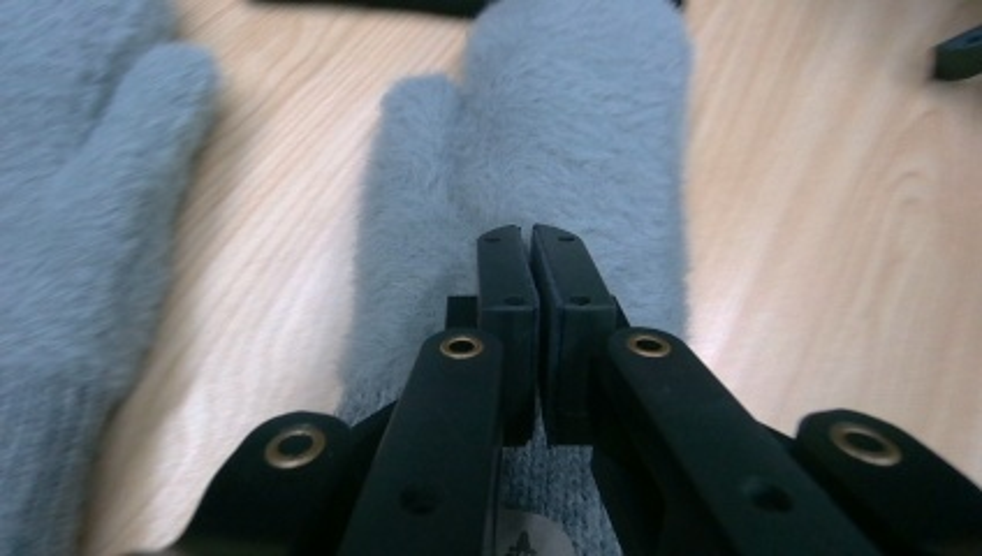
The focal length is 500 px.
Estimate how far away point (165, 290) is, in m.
0.147
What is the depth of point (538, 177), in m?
0.155
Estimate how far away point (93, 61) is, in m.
0.153
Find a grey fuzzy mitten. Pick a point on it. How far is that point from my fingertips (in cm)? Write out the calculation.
Where the fingertips would meet: at (536, 287), depth ≈ 11.2 cm
Grey fuzzy mitten: at (540, 144), depth ≈ 16.0 cm
Forward = object depth − fingertip depth = 16.0 − 11.2 = 4.8 cm
Right of the fingertips ≈ 0.6 cm
Down from the fingertips ≈ -4.5 cm
Distance = √(forward² + right² + down²) = √(4.8² + 0.6² + (-4.5)²) = 6.6 cm
